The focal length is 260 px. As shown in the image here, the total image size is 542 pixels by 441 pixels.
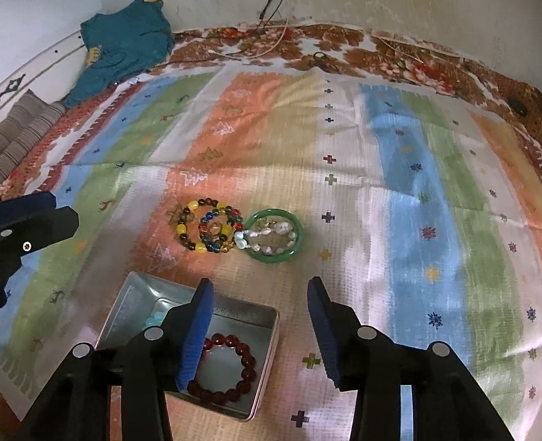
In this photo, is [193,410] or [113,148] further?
[113,148]

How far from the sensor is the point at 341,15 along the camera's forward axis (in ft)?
2.237

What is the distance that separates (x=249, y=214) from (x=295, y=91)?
0.343 metres

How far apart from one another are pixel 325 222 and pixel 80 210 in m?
0.383

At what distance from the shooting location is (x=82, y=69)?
0.722 m

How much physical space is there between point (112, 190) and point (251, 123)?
0.269 meters

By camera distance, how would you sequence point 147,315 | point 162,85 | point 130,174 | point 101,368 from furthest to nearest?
point 162,85
point 130,174
point 147,315
point 101,368

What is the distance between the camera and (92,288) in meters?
0.251

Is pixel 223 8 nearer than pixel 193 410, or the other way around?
pixel 193 410

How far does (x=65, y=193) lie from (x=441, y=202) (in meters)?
0.638

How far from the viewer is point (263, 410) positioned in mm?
182

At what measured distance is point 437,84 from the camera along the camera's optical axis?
1.903 ft

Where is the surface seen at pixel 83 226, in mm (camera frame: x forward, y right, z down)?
(314, -286, 8)

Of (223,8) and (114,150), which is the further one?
(223,8)

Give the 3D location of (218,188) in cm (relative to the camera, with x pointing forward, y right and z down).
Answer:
(34.7, -7.2, -4.4)

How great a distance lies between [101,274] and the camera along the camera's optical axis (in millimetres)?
264

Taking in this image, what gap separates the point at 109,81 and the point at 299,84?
0.646 m

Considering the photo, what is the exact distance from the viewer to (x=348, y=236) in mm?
292

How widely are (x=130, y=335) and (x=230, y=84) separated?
55.4 cm

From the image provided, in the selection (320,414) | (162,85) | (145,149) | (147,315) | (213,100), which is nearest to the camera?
(320,414)

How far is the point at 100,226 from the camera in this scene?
31.2 centimetres

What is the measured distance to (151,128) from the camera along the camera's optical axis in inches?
17.93

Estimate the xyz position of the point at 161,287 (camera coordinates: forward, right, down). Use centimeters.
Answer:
(21.6, -10.2, 6.2)
